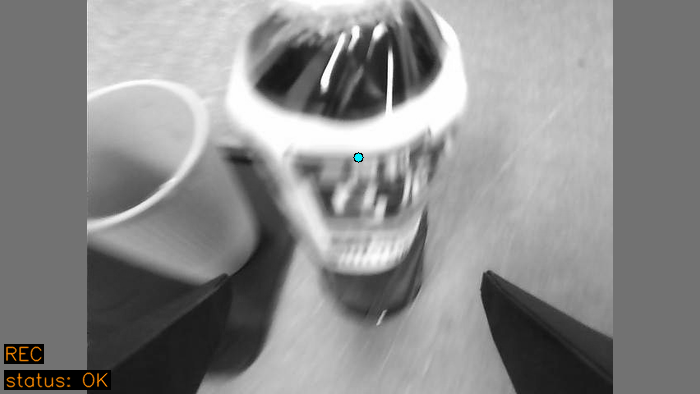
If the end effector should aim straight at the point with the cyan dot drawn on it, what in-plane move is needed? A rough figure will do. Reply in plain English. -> Slide 0 centimetres to the left and 5 centimetres up.
